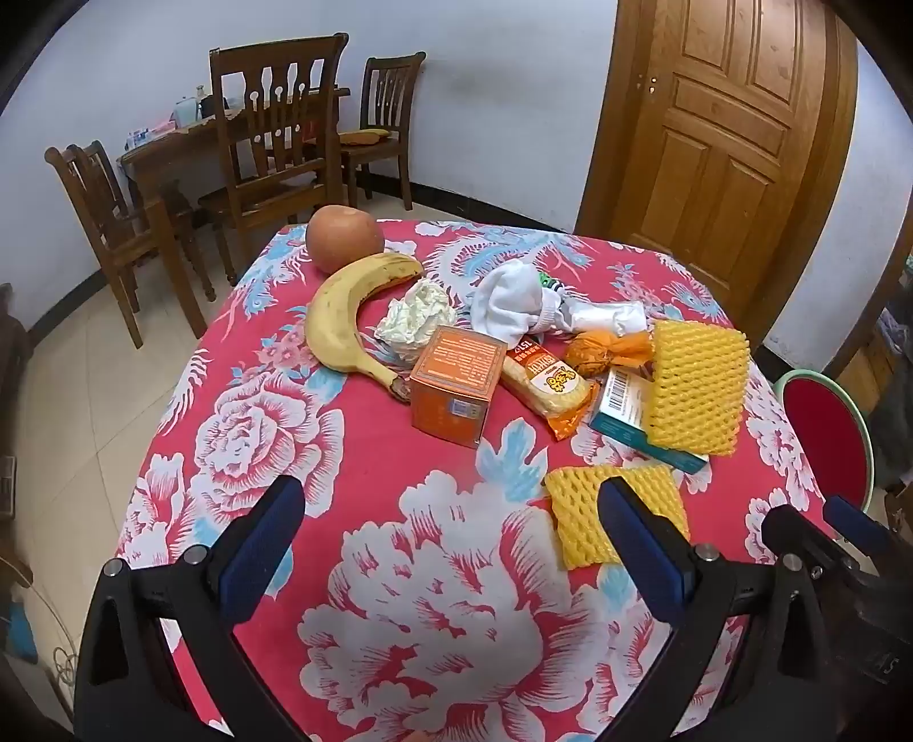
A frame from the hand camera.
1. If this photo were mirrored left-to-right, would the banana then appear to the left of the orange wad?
No.
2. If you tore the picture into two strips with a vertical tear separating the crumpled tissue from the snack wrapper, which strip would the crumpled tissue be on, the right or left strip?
Left.
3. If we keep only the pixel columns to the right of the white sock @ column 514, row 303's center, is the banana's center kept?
No.
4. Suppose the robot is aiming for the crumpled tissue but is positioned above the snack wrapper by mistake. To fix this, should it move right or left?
Left.
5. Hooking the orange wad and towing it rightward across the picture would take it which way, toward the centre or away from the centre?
Away from the centre.
